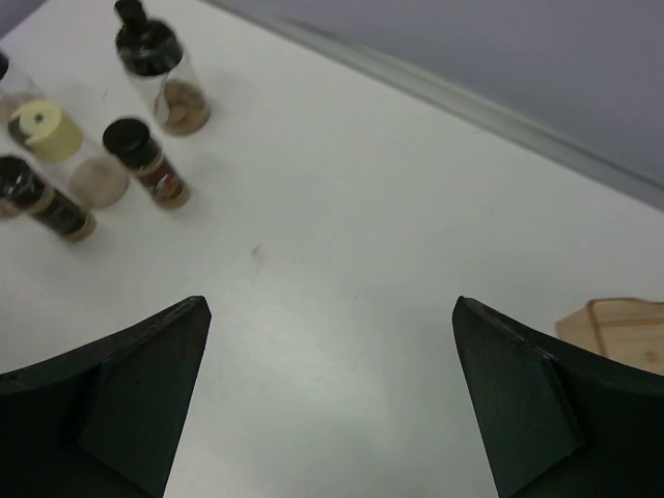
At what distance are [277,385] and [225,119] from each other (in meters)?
0.30

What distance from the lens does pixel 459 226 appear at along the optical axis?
411mm

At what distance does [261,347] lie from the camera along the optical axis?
1.225 ft

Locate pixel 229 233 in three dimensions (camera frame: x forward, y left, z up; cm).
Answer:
(41.8, 10.1, 1.4)

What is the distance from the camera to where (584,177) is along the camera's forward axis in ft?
1.39

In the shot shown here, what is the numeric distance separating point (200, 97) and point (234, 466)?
377mm

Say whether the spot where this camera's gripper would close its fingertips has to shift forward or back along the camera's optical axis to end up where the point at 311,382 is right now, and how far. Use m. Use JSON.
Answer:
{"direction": "forward", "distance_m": 0.211}

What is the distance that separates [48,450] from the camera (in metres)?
0.07

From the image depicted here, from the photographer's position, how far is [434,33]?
44.3 centimetres

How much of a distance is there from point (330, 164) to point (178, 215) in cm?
16.9

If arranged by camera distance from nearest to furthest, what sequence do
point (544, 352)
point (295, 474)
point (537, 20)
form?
point (544, 352)
point (295, 474)
point (537, 20)

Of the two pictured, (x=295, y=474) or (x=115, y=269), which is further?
(x=115, y=269)

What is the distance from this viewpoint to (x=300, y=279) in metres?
0.40

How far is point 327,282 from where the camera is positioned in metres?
0.39

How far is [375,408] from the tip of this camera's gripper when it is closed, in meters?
0.24

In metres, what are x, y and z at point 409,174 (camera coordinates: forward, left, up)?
(0.435, -0.086, 0.077)

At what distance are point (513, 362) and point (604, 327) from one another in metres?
0.27

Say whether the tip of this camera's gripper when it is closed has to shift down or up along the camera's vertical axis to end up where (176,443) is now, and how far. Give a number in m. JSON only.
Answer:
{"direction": "down", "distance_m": 0.038}

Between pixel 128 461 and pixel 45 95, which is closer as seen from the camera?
pixel 128 461

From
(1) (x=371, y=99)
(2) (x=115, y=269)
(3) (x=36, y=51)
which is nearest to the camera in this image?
(2) (x=115, y=269)

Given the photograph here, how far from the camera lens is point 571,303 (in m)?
0.38

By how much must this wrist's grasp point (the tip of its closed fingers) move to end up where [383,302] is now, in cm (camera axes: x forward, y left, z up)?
(23.5, -5.1, -3.1)

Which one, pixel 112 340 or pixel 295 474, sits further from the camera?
pixel 295 474

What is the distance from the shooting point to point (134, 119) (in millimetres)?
348

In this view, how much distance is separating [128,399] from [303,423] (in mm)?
281

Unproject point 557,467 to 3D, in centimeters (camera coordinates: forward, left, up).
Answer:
(7.9, -4.5, -4.3)

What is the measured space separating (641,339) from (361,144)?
1.067 feet
